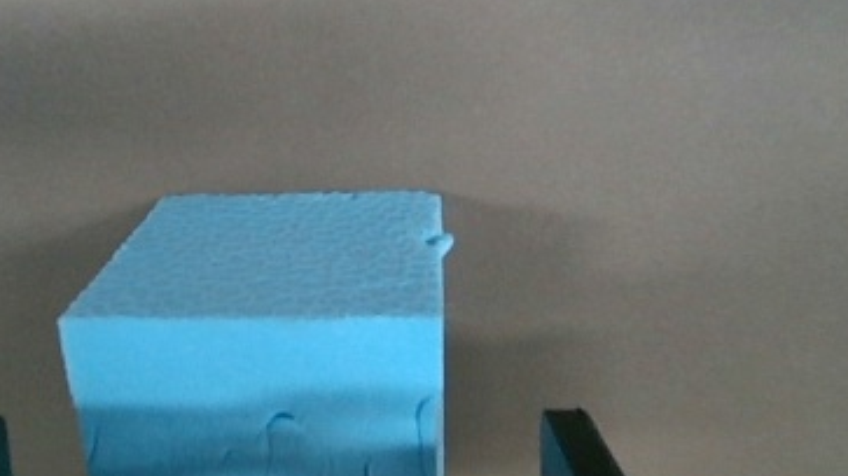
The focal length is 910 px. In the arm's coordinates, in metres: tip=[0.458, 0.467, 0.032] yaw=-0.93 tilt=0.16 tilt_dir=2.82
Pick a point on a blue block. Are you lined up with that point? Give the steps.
Blue block: at (260, 463)
Where the gripper would land: (278, 432)
Gap right in the image ≈ 0.004 m
Gap up in the image ≈ 0.015 m (measured in the arm's xy plane; from this camera angle, the point appears below the landing spot)
Image right, in the arm's axes = (cos(yaw), sin(yaw)) = (cos(-0.93), sin(-0.93)) = (0.598, -0.802)
Image up, in the arm's axes = (-sin(yaw), cos(yaw)) = (0.802, 0.598)
Move = gap right · image right + gap up · image up = 0.004 · (0.598, -0.802) + 0.015 · (0.802, 0.598) = (0.014, 0.006) m
Goal = tip + move = (0.458, 0.467) + (0.014, 0.006) = (0.472, 0.473) m
Length of the move = √(0.014² + 0.006²) = 0.015 m
Lined up (within 0.02 m)? 0.015 < 0.02, so yes
